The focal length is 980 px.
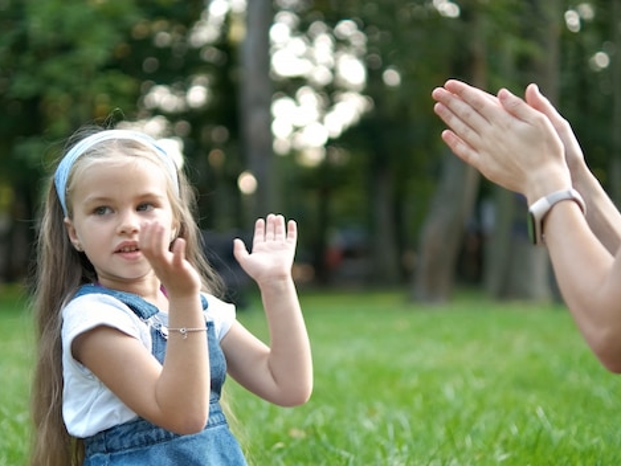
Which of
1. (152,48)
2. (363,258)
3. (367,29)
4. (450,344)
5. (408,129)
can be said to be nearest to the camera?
(450,344)

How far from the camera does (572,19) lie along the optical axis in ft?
62.2

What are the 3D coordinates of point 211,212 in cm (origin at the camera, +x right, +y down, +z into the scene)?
(-348, -72, 3420)

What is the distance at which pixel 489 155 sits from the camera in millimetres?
2207

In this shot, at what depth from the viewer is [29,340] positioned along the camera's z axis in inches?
117

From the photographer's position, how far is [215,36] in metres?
27.6

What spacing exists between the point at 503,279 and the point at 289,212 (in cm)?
2036

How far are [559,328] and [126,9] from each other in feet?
34.8

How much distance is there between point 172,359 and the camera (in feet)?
7.09

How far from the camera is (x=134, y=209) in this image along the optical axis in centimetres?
245

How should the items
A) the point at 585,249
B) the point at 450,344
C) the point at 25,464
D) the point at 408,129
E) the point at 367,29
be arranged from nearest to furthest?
the point at 585,249
the point at 25,464
the point at 450,344
the point at 367,29
the point at 408,129

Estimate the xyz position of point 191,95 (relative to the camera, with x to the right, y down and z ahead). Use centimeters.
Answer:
(-345, -396, 2823)

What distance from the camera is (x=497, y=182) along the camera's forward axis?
221cm

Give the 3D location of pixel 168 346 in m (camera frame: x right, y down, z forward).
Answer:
(-0.31, 0.25, 2.17)

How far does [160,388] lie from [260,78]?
1649cm

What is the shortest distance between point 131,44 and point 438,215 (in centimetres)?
995

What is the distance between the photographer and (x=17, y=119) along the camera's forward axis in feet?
79.6

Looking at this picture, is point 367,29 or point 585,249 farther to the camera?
point 367,29

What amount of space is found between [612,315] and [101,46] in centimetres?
1559

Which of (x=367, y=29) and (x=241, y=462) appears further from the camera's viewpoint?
(x=367, y=29)

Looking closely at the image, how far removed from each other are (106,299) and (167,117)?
25.4 m

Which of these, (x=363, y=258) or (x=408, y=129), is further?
(x=363, y=258)

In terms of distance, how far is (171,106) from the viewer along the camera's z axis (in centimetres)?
2761
